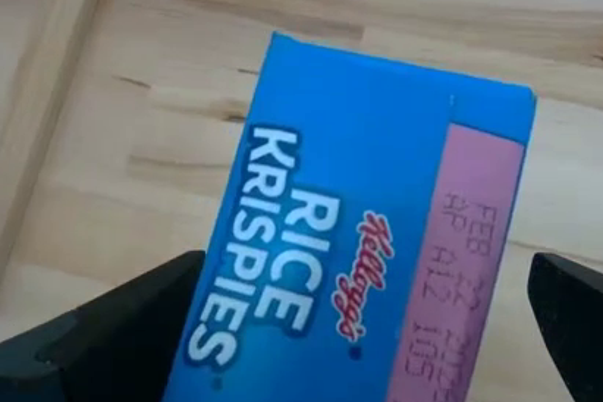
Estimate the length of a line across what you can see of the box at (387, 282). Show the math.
Actual span ≈ 4.1 cm
Edges: (212, 237), (488, 308)
Apparent span = √((488 − 212)² + (308 − 237)²) = 285 px
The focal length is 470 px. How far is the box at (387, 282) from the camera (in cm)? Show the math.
Distance from the camera = focal length × actual span / apparent span = 470 × 4.1 / 285 = 6.8 cm
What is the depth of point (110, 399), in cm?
6.6
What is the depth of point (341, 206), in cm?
6.9
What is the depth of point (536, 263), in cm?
10.3
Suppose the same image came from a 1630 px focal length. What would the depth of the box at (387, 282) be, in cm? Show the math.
Distance from the camera = focal length × actual span / apparent span = 1630 × 4.1 / 285 = 23.4 cm
